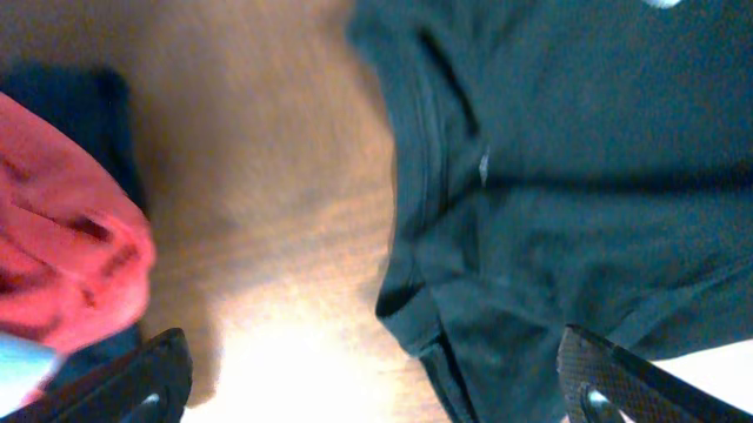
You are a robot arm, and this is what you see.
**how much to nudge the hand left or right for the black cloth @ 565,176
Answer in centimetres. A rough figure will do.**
9 centimetres right

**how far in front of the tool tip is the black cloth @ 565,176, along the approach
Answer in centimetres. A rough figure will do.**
10 centimetres

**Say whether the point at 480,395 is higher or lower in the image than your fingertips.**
lower

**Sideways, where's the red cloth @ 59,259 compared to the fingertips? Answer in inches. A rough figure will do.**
5 inches left

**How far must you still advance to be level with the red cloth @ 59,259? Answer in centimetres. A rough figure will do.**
7 centimetres

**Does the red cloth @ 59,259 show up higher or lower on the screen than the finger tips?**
higher

